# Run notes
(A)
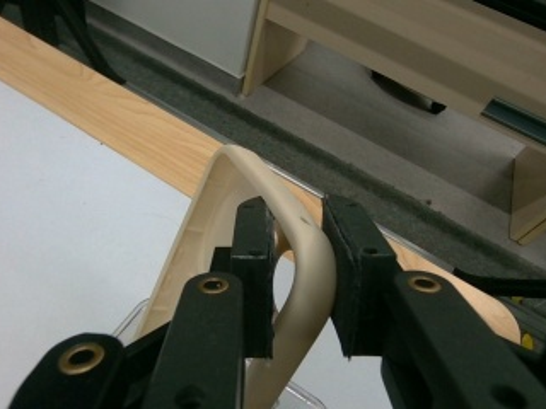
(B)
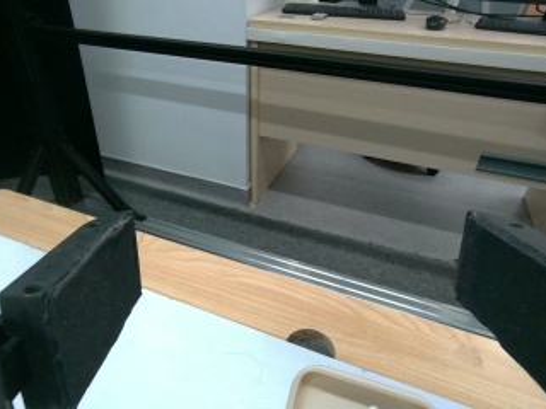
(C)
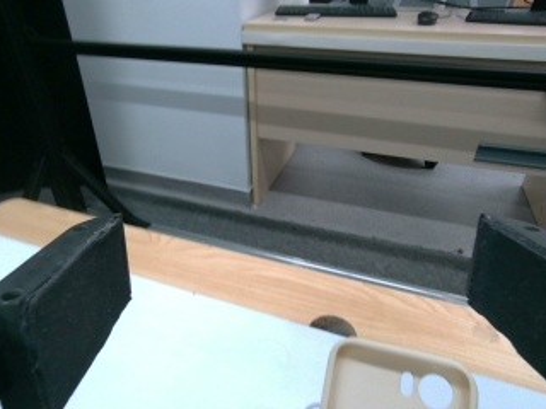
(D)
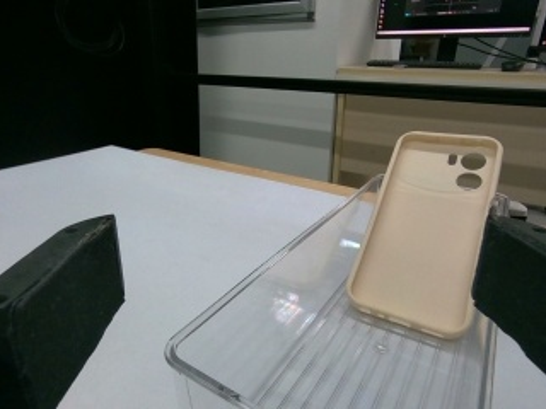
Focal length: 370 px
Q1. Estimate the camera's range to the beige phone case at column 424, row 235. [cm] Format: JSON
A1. {"estimate_cm": 27}

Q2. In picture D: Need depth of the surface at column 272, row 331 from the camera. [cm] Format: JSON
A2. {"estimate_cm": 21}

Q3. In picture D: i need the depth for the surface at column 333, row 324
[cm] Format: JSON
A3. {"estimate_cm": 25}

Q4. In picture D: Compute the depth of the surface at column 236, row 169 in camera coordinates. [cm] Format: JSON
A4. {"estimate_cm": 66}

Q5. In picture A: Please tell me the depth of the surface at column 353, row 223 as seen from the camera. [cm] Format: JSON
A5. {"estimate_cm": 9}

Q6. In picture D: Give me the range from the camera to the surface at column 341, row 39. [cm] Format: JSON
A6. {"estimate_cm": 144}

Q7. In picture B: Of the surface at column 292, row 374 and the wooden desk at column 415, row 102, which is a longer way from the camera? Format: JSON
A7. {"estimate": "wooden desk at column 415, row 102"}

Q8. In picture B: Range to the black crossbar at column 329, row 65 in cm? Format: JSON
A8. {"estimate_cm": 91}

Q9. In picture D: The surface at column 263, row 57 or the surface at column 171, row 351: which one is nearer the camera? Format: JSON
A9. {"estimate": "surface at column 171, row 351"}

